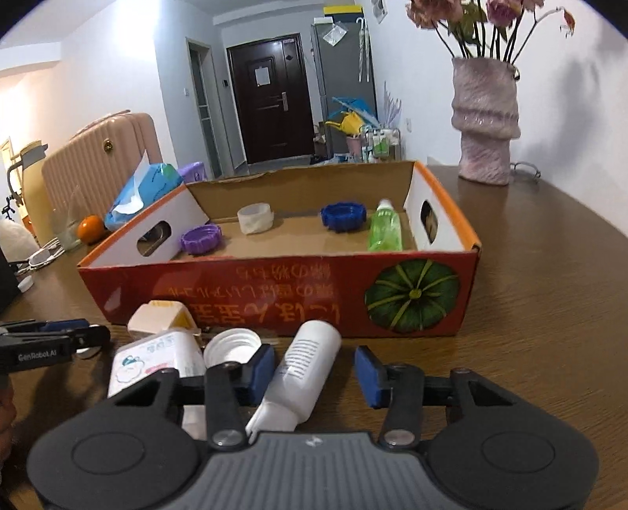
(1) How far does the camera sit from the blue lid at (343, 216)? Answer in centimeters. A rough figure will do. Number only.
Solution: 32
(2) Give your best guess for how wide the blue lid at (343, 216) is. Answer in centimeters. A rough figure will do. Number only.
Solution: 5
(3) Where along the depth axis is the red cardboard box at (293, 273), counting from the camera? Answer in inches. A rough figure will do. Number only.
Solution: 7
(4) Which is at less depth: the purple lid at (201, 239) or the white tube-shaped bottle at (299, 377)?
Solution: white tube-shaped bottle
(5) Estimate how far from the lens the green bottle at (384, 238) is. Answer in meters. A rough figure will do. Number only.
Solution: 0.25
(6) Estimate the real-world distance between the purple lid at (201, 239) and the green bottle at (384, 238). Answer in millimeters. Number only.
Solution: 209
